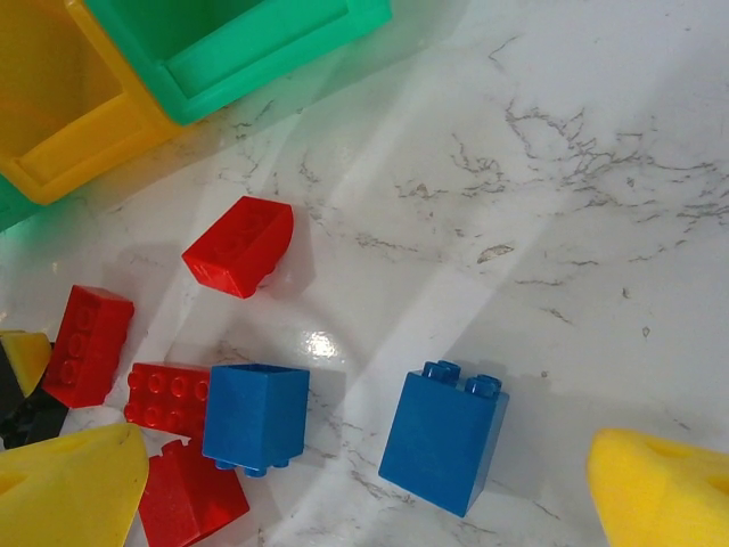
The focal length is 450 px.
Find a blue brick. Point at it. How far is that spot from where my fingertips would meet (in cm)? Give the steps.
Where the fingertips would meet: at (367, 450), depth ≈ 9.3 cm
Blue brick: at (444, 439), depth ≈ 14.7 cm
Forward = object depth − fingertip depth = 14.7 − 9.3 = 5.4 cm
Right of the fingertips ≈ 2.6 cm
Down from the fingertips ≈ 1.7 cm
Total distance = √(forward² + right² + down²) = √(5.4² + 2.6² + 1.7²) = 6.2 cm
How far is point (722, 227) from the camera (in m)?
0.149
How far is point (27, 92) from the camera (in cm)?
28.2
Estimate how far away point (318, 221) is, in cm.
21.9
